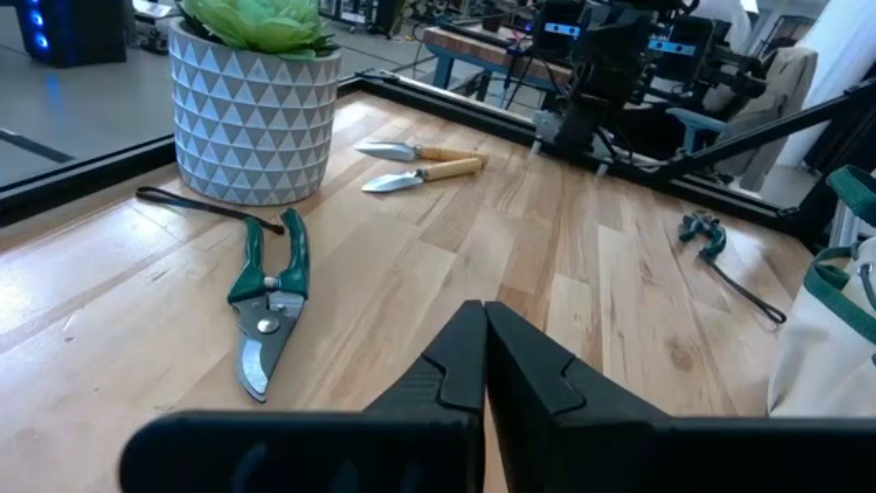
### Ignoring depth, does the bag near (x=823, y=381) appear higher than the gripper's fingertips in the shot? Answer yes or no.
no

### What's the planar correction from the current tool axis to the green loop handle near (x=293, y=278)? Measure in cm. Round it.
left by 11 centimeters, down by 6 centimeters

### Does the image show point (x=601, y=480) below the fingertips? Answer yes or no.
yes

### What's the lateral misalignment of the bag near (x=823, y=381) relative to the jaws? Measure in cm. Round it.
right by 21 centimeters

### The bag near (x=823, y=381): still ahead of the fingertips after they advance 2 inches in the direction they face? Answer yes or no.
yes

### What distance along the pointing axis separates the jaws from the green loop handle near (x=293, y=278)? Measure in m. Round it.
about 0.18 meters

